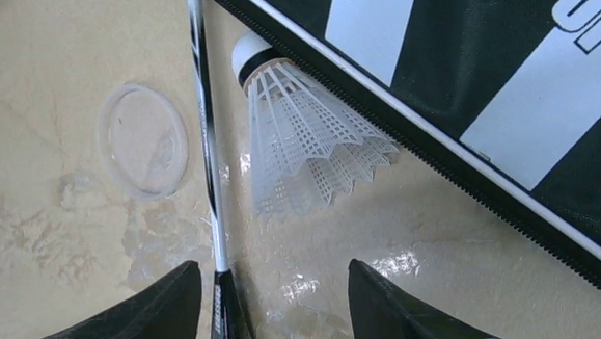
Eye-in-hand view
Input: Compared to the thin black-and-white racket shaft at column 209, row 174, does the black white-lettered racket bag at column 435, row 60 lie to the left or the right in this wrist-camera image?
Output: right
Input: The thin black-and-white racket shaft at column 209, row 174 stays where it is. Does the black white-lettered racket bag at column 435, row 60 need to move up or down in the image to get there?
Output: down
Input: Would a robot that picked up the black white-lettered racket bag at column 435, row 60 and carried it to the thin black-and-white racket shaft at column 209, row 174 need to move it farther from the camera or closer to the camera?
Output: farther
